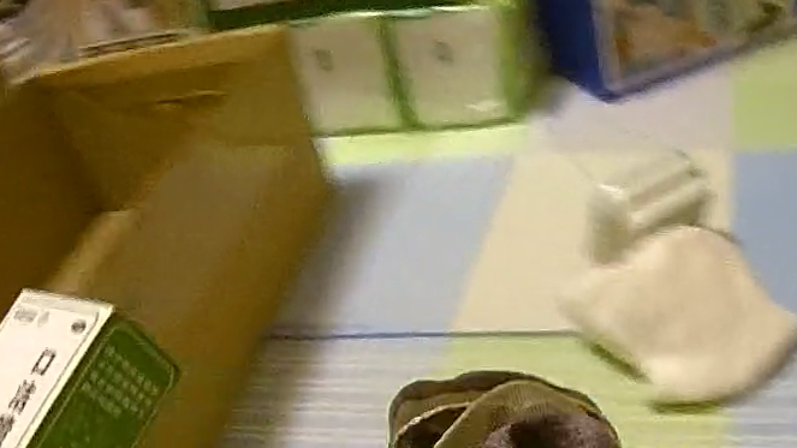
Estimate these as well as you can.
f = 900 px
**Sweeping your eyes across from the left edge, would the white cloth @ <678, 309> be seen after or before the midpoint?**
After

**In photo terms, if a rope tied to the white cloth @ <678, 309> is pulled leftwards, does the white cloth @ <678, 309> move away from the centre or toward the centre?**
Toward the centre

